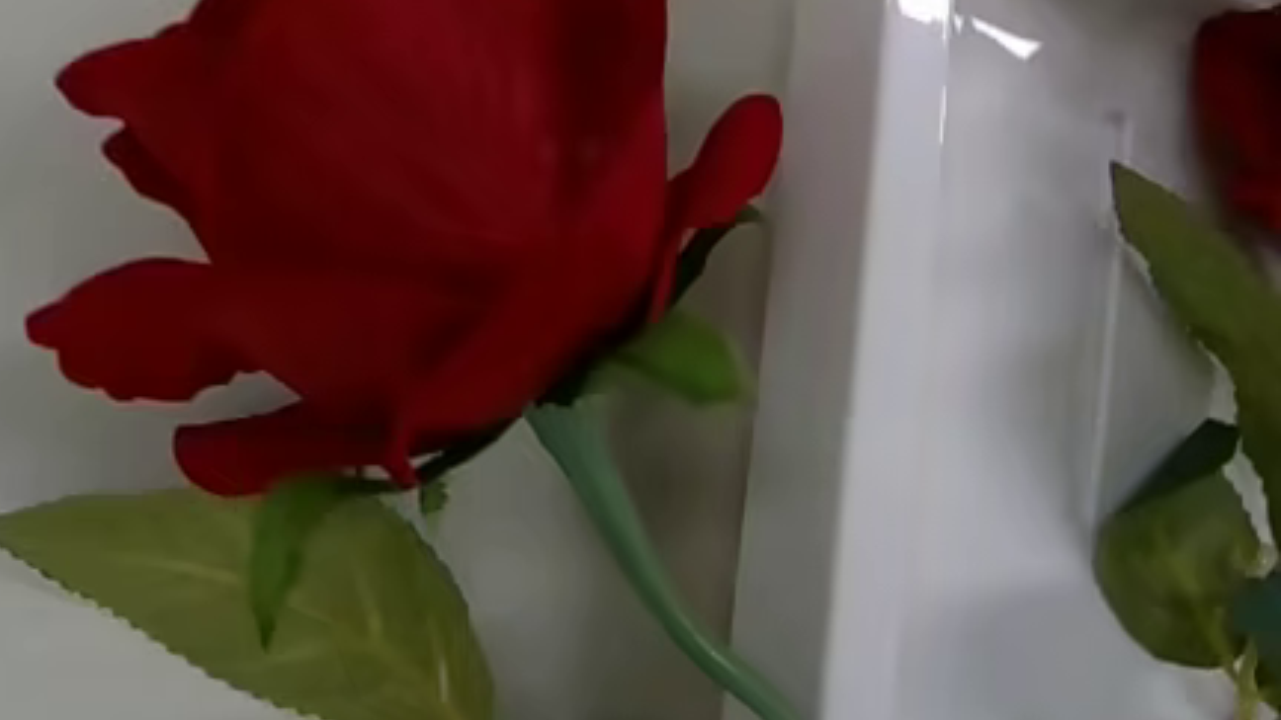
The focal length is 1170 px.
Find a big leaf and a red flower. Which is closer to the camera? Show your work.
Big leaf: pixel (375, 626), depth ≈ 16.0 cm
Red flower: pixel (1235, 66), depth ≈ 20.7 cm
Depths: 16.0 < 20.7
Answer: big leaf
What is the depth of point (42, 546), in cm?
15.4
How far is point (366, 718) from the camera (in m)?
0.166
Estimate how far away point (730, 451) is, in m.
0.196
